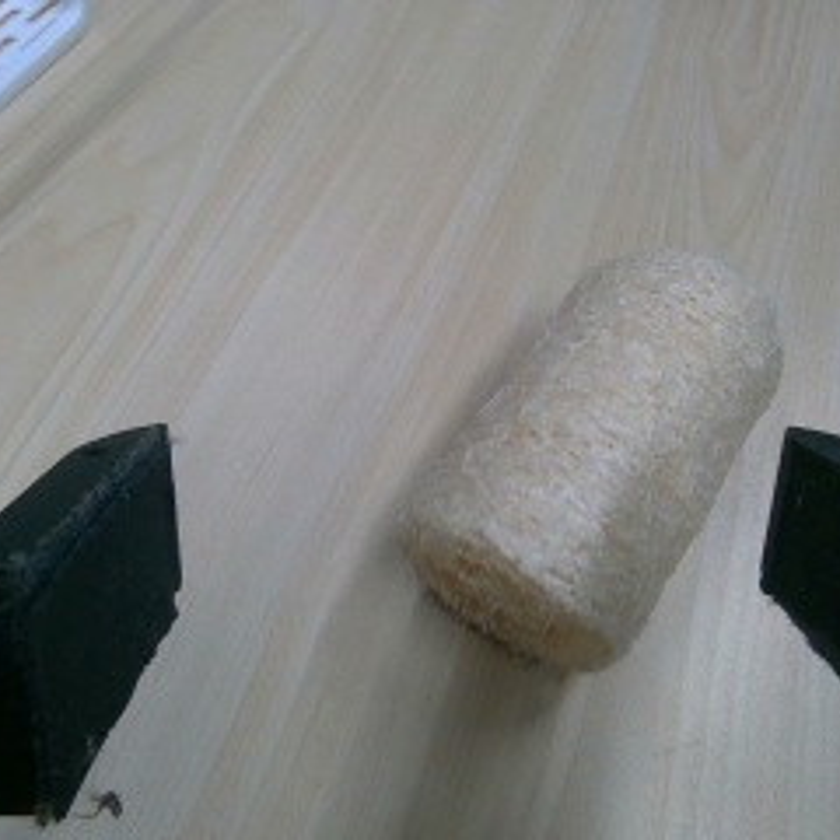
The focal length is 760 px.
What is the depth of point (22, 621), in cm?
6.3
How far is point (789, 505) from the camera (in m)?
0.091
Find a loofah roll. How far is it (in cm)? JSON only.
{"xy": [600, 456], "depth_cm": 13.1}
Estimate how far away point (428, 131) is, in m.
0.249
